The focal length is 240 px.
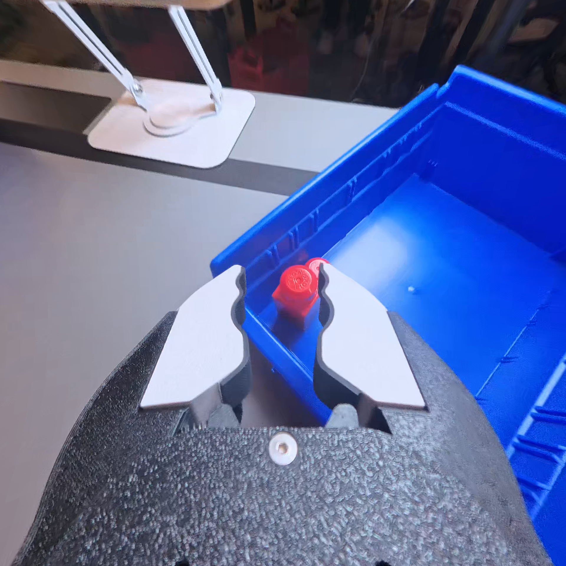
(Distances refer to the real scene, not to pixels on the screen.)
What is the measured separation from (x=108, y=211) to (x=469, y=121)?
16.28 inches

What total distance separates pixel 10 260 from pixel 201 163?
258 mm

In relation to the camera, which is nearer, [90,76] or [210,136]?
[210,136]

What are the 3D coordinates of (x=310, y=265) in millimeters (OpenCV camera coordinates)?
(23, -15, 199)

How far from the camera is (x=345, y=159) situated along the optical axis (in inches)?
6.99

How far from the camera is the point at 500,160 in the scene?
0.746 ft

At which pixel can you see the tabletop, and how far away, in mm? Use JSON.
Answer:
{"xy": [92, 245], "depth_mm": 287}

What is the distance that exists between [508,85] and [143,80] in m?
0.507

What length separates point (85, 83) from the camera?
422mm

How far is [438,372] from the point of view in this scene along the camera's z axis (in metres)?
0.070

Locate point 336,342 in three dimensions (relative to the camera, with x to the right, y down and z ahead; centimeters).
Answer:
(1.8, 2.0, 8.0)

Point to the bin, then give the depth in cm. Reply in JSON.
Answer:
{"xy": [459, 275], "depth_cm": 24.2}

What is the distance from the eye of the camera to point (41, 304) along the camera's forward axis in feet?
0.854

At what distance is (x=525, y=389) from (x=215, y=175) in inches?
14.70

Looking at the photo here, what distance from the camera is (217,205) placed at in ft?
0.980

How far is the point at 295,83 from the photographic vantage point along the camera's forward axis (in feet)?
4.564

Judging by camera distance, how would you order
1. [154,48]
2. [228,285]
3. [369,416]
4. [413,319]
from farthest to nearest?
[154,48]
[413,319]
[228,285]
[369,416]

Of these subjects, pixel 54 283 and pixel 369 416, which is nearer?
pixel 369 416

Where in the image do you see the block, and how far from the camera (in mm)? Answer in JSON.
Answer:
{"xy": [295, 294], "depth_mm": 158}

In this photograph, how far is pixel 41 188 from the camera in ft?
1.077
